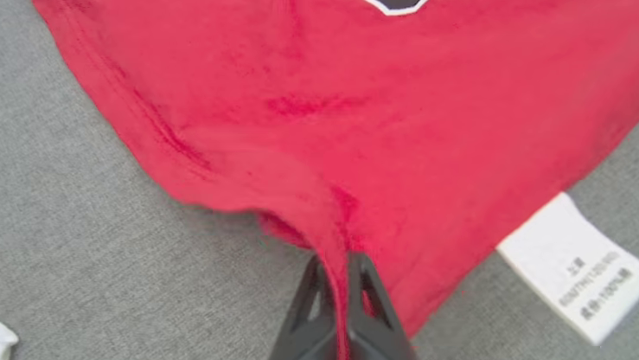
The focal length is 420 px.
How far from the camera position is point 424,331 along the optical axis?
15.1 cm

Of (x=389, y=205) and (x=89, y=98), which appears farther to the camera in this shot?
(x=89, y=98)

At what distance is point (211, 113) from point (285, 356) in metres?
0.148

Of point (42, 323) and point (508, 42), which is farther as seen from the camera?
point (508, 42)

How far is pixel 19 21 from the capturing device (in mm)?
265

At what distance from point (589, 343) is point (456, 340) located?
50 millimetres

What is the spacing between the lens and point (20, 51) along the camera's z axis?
24.7 cm

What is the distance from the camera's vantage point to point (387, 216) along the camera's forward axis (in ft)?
0.527

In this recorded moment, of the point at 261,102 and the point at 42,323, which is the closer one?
the point at 42,323

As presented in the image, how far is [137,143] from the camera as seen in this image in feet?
0.629

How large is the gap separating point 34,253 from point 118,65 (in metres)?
0.098

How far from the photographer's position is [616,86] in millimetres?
179

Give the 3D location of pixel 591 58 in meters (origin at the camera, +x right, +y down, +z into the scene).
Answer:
(0.124, -0.056, 0.191)

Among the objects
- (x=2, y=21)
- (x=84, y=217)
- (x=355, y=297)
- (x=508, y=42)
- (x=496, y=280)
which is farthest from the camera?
(x=2, y=21)

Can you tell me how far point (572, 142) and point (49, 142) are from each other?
9.19 inches

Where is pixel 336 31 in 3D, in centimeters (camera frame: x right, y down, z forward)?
(0.9, -7.3, 22.0)

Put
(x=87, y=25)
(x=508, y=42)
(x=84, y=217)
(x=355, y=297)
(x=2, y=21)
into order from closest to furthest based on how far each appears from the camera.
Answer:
(x=355, y=297), (x=84, y=217), (x=508, y=42), (x=87, y=25), (x=2, y=21)

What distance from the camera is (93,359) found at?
0.503ft

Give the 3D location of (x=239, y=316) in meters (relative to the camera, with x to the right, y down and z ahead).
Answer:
(-0.030, 0.051, 0.157)

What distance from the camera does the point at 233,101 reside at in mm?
202

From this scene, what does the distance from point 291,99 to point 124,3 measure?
0.117m

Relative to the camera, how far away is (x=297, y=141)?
18.7 centimetres

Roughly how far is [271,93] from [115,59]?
83 mm
